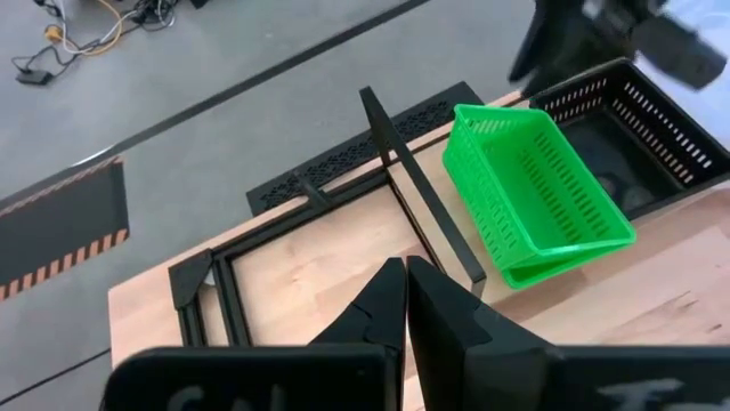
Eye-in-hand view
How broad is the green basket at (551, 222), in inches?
4.5 in
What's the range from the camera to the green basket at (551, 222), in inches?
14.2 in
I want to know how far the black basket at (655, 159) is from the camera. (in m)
0.394 m
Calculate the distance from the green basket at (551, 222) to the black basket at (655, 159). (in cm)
15.0 cm
